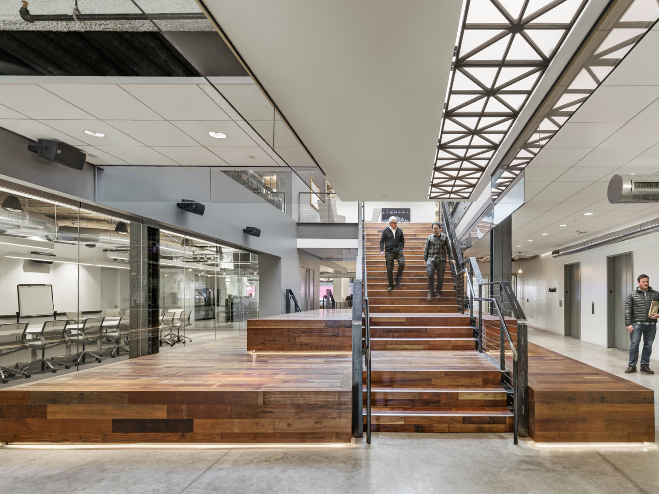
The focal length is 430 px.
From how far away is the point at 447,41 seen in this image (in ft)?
8.50

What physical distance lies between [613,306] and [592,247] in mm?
1622

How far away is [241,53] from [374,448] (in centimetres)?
341

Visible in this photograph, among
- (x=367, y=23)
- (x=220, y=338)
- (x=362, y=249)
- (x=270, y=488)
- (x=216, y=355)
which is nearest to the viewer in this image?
(x=367, y=23)

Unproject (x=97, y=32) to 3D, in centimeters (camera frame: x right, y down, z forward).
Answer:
(-190, -176, 356)

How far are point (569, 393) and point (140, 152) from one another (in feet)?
18.3

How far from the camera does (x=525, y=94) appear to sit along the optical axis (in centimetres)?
375

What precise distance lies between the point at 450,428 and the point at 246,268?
8.33 m

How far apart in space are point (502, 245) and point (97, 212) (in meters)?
7.27

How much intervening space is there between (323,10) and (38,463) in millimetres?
4146

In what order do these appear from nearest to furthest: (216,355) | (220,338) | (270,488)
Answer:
(270,488)
(216,355)
(220,338)

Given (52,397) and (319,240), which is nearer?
(52,397)

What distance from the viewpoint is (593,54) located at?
116 inches

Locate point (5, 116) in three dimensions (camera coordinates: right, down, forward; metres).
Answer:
(-3.28, -1.32, 4.41)

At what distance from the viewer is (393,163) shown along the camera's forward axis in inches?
200

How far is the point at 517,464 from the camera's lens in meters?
3.53

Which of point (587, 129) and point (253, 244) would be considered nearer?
point (587, 129)

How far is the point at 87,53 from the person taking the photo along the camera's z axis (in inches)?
150

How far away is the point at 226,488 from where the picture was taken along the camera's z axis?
3165 millimetres

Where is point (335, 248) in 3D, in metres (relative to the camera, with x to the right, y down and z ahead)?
(0.18, 0.04, 12.55)

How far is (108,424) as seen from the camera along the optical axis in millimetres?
4068

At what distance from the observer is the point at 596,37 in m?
2.79

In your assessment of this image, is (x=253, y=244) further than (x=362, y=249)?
Yes
